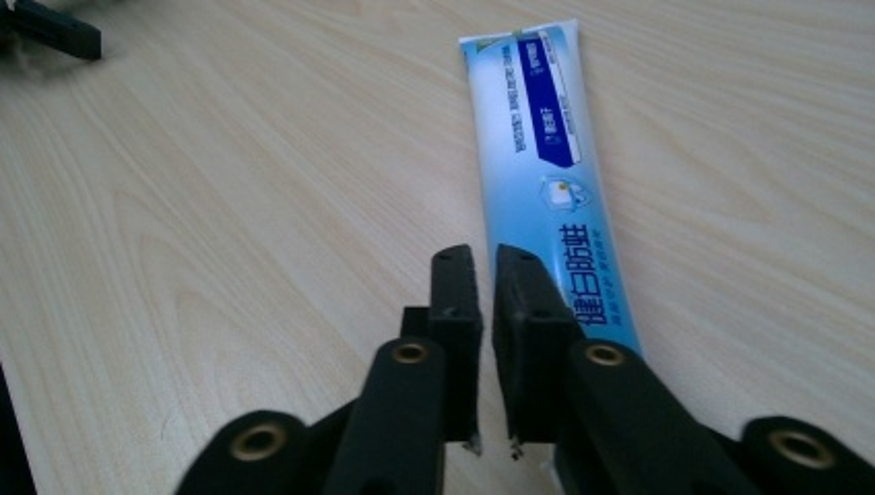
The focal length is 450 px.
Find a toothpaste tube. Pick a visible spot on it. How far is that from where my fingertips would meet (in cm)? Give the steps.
Where the fingertips would meet: at (471, 281), depth ≈ 11.2 cm
Toothpaste tube: at (539, 168), depth ≈ 15.1 cm
Ahead = object depth - fingertip depth = 15.1 - 11.2 = 3.9 cm
Right of the fingertips ≈ 2.6 cm
Down from the fingertips ≈ -3.5 cm
Distance = √(ahead² + right² + down²) = √(3.9² + 2.6² + (-3.5)²) = 5.8 cm
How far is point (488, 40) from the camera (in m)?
0.214
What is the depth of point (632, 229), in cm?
16.1
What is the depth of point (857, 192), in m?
0.154
